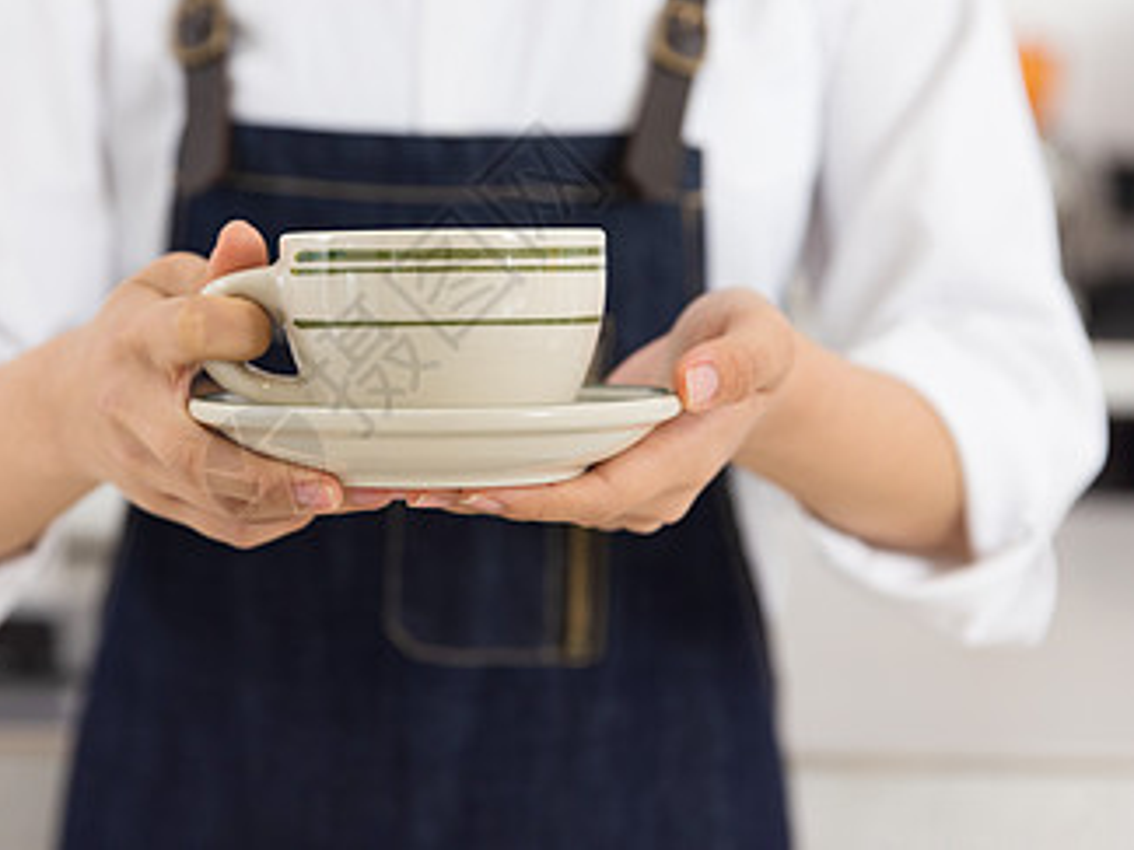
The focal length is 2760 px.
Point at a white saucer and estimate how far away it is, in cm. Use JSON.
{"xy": [446, 438], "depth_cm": 83.3}
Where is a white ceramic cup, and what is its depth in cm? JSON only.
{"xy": [425, 316], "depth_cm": 84.5}
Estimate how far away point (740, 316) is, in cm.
98.6
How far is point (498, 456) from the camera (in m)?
0.847
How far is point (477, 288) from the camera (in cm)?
85.2
